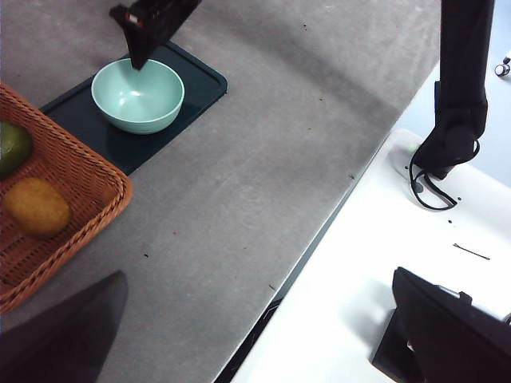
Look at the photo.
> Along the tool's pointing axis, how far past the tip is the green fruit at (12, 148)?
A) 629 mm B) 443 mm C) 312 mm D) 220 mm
C) 312 mm
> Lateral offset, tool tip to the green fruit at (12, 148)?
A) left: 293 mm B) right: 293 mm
A) left: 293 mm
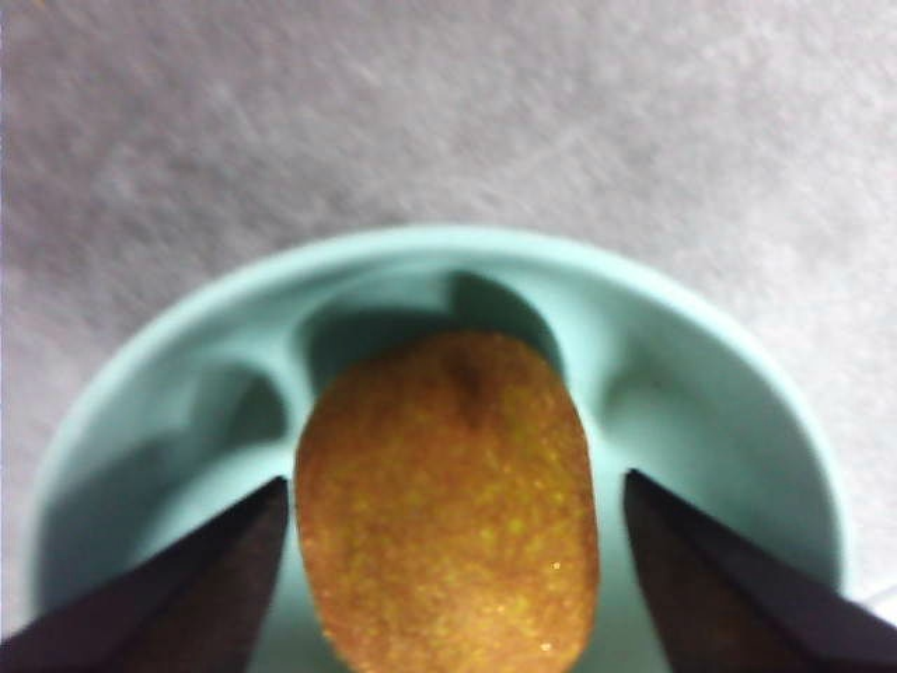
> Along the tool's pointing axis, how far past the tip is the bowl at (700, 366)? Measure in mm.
11 mm
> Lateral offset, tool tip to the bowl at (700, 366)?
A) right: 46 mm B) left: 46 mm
A) right: 46 mm
